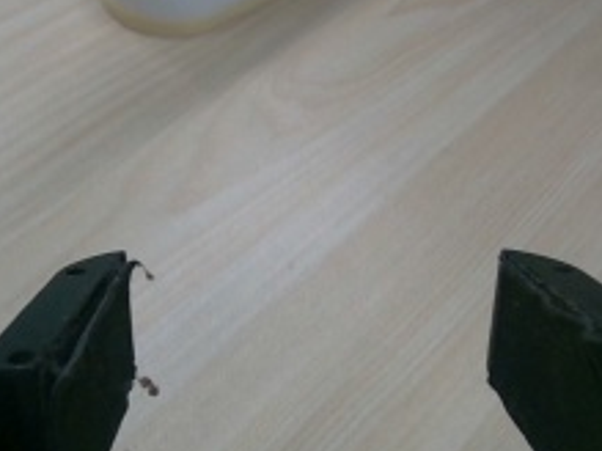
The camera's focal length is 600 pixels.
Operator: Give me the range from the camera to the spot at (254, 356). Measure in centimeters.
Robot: 20.4 centimeters or so.
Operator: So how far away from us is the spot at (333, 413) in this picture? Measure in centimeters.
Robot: Close to 19.9 centimeters.
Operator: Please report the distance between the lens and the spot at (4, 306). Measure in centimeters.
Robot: About 19.8 centimeters.
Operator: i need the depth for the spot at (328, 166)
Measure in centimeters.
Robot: 24.9 centimeters or so.
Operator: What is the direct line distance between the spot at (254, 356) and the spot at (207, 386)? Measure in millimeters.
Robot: 19 millimeters
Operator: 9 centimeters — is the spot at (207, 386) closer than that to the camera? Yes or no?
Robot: no
